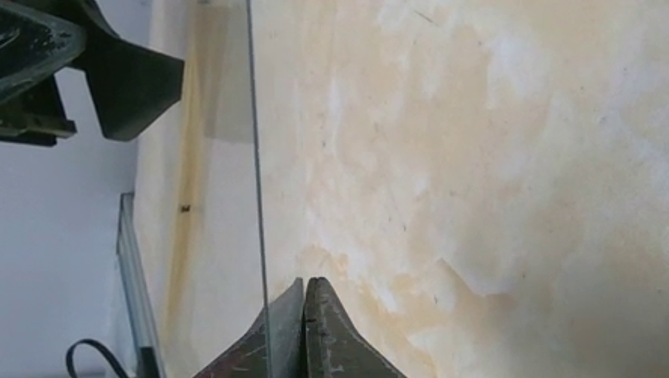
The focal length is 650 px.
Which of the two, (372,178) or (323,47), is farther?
(323,47)

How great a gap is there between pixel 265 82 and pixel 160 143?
24.7 centimetres

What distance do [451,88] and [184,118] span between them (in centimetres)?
29.0

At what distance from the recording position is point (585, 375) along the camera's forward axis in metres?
0.121

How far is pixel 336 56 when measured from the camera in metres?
0.220

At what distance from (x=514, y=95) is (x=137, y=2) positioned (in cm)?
51.8

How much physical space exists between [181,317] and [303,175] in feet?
0.756

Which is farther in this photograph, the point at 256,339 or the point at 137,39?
the point at 137,39

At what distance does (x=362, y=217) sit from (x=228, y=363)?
0.112m

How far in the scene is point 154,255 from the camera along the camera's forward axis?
1.749 feet

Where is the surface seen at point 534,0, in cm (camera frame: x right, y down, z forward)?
(4.1, -3.8, 13.4)

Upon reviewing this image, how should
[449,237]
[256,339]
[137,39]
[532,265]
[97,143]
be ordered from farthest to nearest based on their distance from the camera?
1. [97,143]
2. [137,39]
3. [449,237]
4. [532,265]
5. [256,339]

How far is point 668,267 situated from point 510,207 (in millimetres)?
39

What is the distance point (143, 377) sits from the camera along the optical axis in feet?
1.723

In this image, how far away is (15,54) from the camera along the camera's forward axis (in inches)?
11.68

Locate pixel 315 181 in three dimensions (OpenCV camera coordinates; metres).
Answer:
(-0.007, -0.003, 0.236)

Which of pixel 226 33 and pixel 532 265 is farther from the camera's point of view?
pixel 226 33

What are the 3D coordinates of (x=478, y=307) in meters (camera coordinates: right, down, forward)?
(0.033, 0.027, 0.150)

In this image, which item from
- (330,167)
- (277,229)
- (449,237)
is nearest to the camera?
(449,237)

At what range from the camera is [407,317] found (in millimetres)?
179

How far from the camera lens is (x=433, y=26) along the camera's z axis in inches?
6.60

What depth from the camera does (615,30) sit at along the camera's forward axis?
4.55 inches

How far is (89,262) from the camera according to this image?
2.407ft
